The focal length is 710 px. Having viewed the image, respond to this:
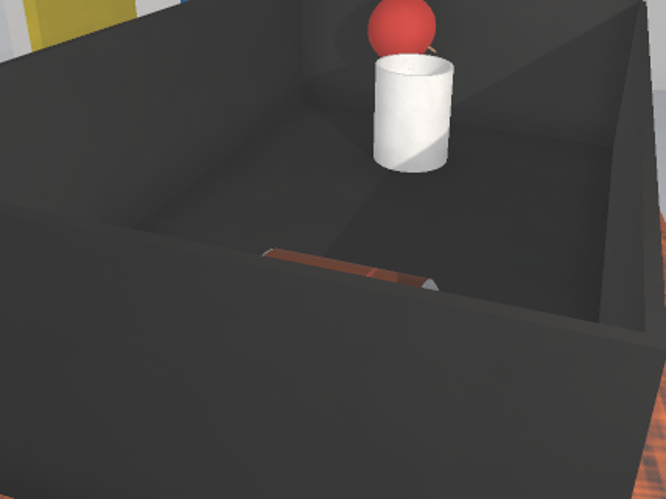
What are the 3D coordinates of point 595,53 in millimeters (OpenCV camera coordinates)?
(286, -214, 730)

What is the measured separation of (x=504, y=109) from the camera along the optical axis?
0.801 metres

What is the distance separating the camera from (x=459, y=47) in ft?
2.576

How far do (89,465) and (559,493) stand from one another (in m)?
0.217

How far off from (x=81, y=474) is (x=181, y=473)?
2.30 inches

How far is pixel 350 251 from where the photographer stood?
58.8 cm

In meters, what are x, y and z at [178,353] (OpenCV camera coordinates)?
(-0.060, 0.040, 0.300)

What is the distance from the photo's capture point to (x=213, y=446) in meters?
0.320

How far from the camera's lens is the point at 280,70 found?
2.695 feet

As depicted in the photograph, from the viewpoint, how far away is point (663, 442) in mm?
408

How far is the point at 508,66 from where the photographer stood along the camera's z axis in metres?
0.774

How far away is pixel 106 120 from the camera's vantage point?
1.845 feet
